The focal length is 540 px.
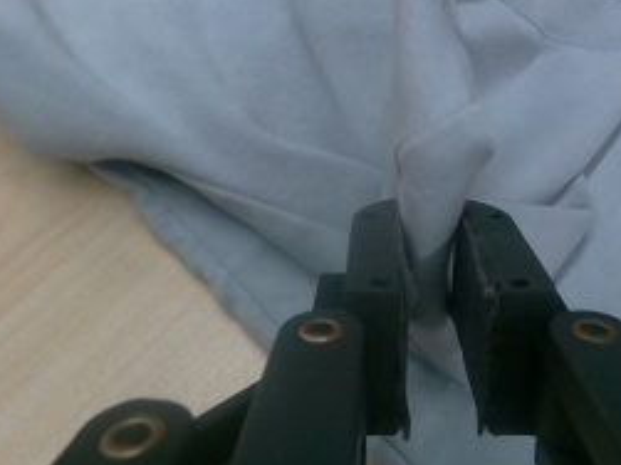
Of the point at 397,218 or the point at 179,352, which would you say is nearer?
the point at 397,218

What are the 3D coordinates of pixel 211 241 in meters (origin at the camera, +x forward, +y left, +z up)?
(0.135, 0.024, -0.002)

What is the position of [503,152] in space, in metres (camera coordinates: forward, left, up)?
(0.155, -0.058, 0.024)

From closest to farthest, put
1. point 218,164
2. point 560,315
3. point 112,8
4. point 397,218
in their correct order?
point 560,315 → point 397,218 → point 218,164 → point 112,8

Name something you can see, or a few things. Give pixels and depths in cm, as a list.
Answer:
- T-shirt [221,75]: 14.9 cm

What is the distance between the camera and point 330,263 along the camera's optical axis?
0.398ft

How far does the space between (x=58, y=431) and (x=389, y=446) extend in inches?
2.81

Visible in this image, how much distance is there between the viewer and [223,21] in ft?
0.532

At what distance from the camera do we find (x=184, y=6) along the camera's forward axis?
0.159 m

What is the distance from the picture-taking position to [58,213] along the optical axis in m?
0.149

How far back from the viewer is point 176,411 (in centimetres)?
6.4

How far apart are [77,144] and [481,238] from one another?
0.090m

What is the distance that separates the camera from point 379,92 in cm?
16.2

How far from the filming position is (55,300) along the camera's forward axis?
0.138 metres

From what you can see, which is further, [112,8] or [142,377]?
[112,8]

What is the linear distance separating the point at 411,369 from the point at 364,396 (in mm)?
43

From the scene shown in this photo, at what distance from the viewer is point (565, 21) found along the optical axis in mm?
180

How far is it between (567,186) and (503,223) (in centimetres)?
7.0
